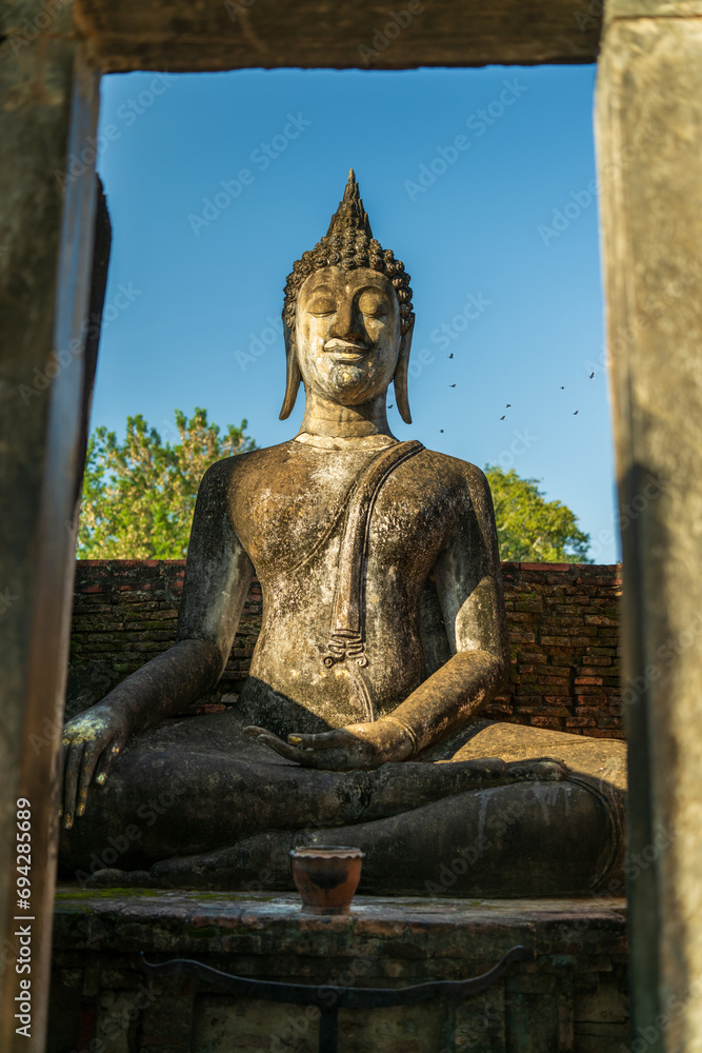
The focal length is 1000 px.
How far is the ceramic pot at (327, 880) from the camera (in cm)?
309.8
